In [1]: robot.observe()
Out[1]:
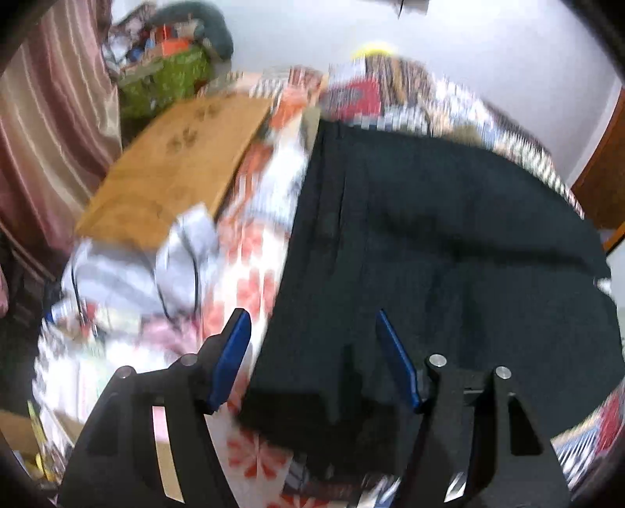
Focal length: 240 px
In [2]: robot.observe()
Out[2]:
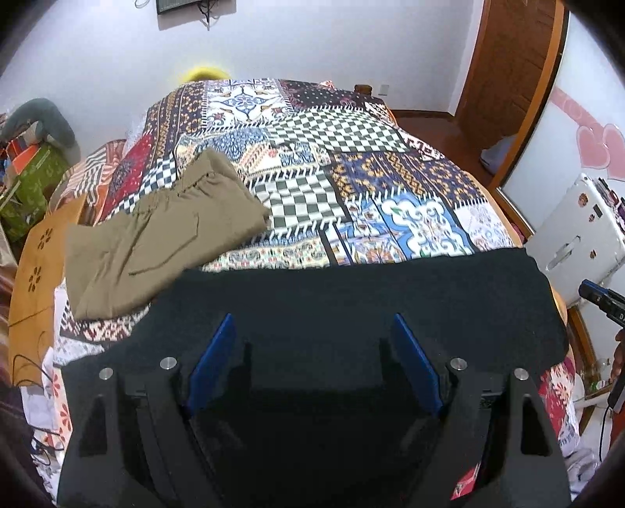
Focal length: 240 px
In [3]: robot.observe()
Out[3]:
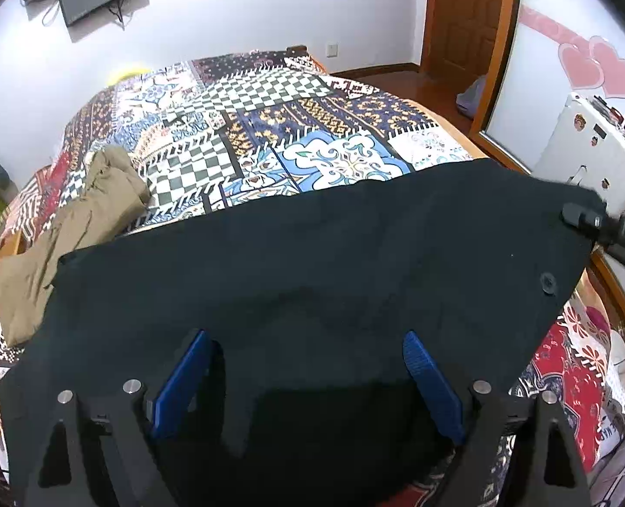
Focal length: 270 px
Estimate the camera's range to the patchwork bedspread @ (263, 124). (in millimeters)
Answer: Looks like 305mm.
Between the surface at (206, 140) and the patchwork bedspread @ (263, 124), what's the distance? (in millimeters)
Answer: Roughly 75mm in a straight line.
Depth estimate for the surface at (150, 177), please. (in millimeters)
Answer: Its depth is about 275mm.
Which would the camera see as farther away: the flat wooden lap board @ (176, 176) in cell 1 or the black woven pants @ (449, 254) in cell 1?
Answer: My answer is the flat wooden lap board.
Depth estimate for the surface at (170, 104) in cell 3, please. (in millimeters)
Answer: 435mm, roughly.
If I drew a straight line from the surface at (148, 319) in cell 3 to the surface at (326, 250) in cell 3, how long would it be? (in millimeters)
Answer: About 118mm apart.
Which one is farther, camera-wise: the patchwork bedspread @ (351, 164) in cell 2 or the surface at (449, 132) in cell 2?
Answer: The surface at (449, 132) in cell 2 is further.
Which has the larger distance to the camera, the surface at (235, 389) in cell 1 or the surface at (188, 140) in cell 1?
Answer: My answer is the surface at (188, 140) in cell 1.
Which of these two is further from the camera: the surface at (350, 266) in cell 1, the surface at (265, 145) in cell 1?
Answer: The surface at (265, 145) in cell 1 is deeper.
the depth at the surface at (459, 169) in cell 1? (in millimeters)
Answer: About 255mm.
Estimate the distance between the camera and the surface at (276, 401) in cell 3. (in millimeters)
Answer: Maybe 113mm.
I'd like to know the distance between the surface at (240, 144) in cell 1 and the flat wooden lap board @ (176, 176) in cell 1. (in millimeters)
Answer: About 143mm.
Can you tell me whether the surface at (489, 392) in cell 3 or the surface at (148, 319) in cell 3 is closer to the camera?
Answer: The surface at (489, 392) in cell 3, by the look of it.
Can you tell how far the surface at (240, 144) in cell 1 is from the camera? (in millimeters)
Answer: It's roughly 434mm from the lens.
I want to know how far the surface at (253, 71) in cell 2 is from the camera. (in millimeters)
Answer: Depth: 1093mm.
